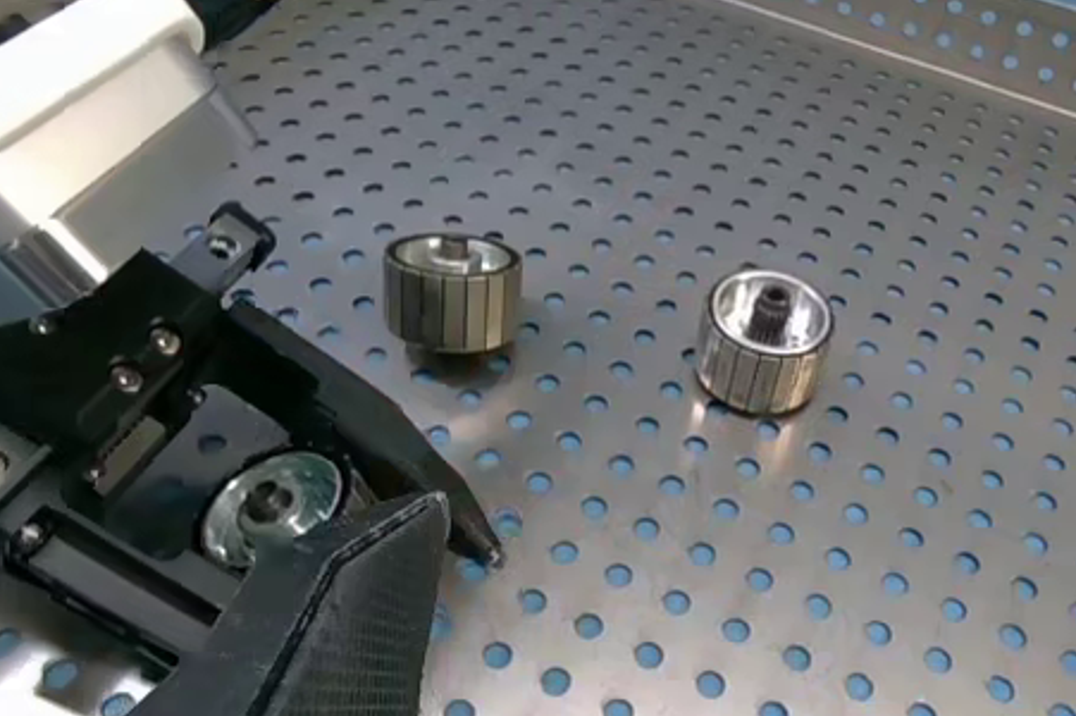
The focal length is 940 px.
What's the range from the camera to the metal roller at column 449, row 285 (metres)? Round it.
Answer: Approximately 0.24 m.
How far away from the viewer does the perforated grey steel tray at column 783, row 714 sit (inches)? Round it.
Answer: The perforated grey steel tray at column 783, row 714 sits about 8 in away.
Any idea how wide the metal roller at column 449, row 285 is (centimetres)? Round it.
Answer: Looks like 3 cm.
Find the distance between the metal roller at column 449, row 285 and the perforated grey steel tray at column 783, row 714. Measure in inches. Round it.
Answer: Roughly 5 in.
